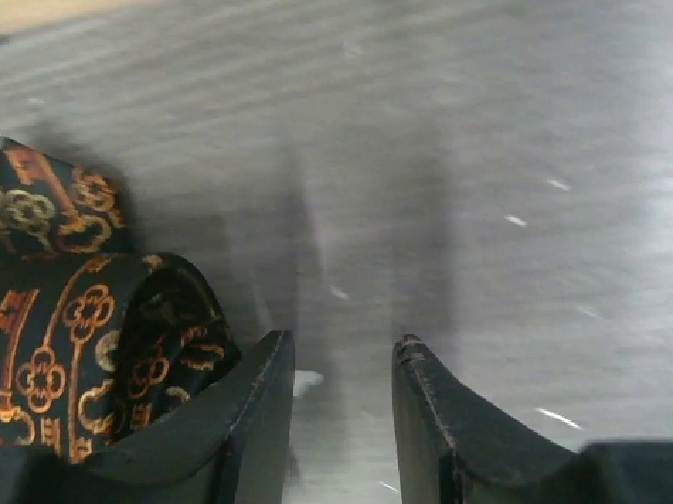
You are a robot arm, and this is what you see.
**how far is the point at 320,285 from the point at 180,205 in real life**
39 millimetres

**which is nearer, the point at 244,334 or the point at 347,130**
the point at 347,130

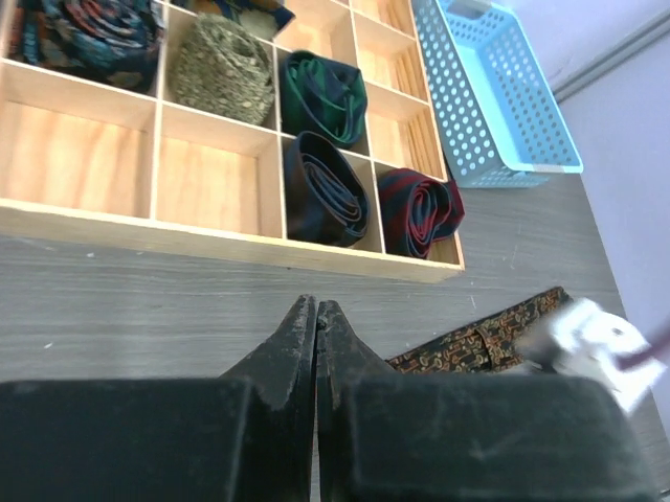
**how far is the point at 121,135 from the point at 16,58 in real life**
89 millimetres

